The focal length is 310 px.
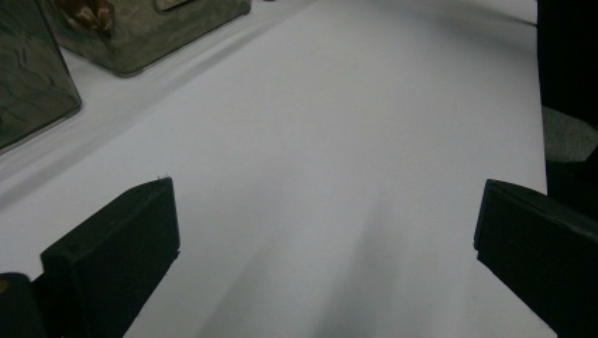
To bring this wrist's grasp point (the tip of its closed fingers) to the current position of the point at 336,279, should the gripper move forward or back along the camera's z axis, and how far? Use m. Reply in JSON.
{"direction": "forward", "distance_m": 0.023}

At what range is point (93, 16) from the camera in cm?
17.5

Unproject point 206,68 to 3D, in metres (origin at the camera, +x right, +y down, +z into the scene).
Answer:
(-0.068, -0.074, 0.223)

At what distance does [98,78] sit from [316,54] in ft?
0.53

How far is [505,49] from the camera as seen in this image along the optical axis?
31.8 cm

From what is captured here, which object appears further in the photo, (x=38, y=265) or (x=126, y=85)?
(x=126, y=85)

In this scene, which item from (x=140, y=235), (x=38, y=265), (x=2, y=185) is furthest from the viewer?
(x=2, y=185)

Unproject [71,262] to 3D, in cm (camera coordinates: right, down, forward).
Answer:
(-4.0, 1.6, 5.3)

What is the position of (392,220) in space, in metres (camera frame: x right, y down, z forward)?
(0.049, 0.027, 0.161)

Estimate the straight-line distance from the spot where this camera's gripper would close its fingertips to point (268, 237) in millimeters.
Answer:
46

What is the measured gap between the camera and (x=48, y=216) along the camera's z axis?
0.14 metres

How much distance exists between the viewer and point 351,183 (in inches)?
6.81

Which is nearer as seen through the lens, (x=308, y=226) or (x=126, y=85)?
(x=308, y=226)

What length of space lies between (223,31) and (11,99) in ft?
0.53

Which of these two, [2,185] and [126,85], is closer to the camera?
[2,185]

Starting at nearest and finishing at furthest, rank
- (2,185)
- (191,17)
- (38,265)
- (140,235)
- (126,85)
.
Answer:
(140,235) < (38,265) < (2,185) < (126,85) < (191,17)

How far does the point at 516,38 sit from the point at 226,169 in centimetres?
36.5

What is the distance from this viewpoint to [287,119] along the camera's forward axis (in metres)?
0.20

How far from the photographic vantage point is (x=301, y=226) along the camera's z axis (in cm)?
15.1

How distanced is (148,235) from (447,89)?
9.96 inches

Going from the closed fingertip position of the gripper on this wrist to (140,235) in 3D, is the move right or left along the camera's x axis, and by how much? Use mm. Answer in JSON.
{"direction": "left", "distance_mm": 46}

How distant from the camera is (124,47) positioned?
0.623ft

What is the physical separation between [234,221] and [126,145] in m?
0.08

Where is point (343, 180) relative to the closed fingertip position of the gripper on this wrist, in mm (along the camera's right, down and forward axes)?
(15, -1, 60)

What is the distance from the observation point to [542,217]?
65 mm

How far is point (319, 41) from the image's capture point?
0.27 meters

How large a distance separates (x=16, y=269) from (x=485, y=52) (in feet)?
1.27
